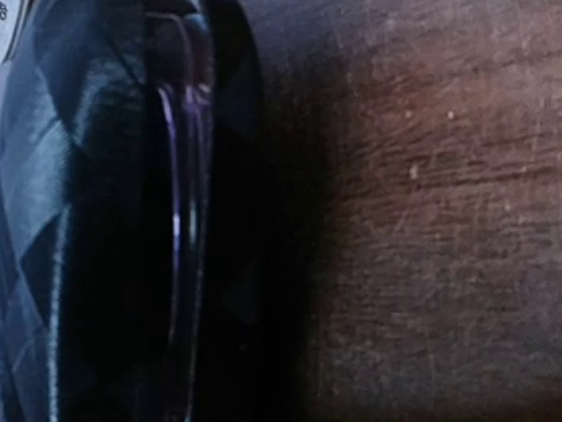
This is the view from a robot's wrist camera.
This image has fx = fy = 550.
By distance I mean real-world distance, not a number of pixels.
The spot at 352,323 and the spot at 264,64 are 5.4 centimeters apart.
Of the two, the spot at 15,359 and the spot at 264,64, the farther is the spot at 264,64.
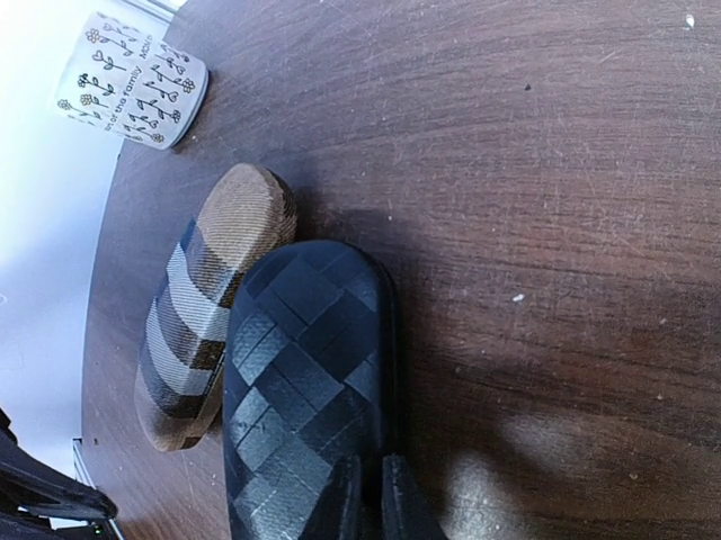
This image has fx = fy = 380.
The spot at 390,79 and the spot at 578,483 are 16.3 centimeters apart.
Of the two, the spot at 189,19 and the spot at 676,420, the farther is the spot at 189,19.
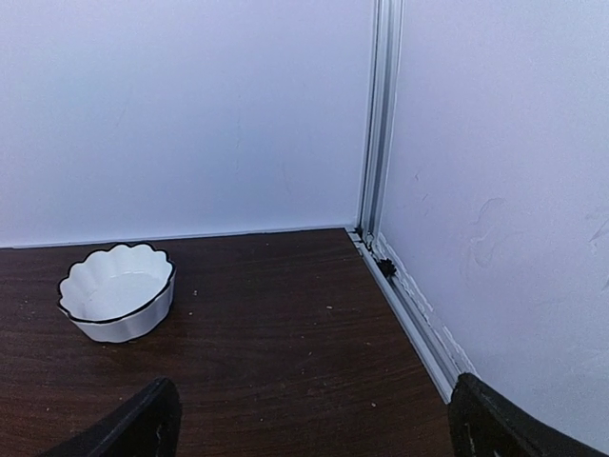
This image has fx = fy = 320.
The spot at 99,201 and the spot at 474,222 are 52.0 centimeters apart.
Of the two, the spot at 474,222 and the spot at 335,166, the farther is the spot at 335,166.
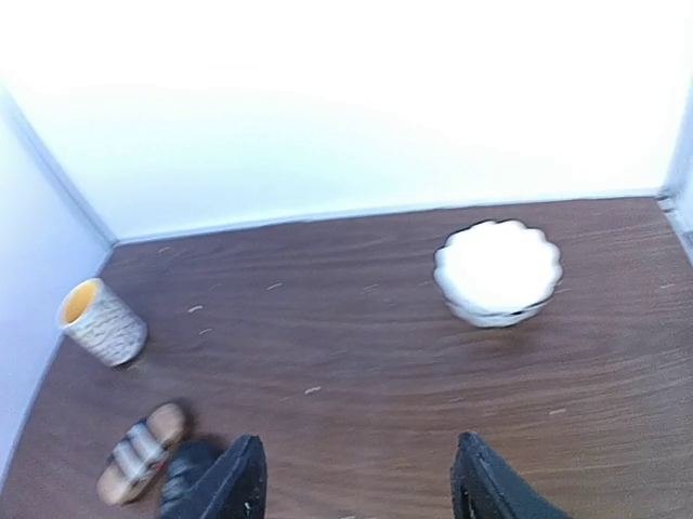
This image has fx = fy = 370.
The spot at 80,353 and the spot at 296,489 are 50.0 centimeters apart.
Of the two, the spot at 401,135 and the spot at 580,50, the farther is the spot at 401,135.
